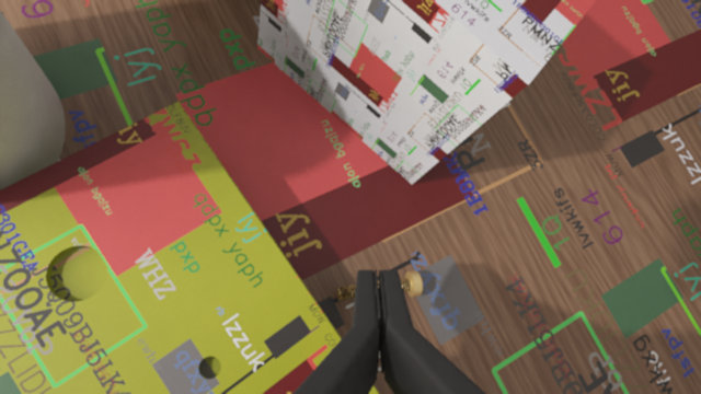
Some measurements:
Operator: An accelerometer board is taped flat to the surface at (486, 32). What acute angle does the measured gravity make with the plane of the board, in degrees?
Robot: 90
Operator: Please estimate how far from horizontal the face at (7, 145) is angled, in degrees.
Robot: 89
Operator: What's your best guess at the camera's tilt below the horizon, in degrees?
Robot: 69
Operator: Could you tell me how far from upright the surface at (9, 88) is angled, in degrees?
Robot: 1
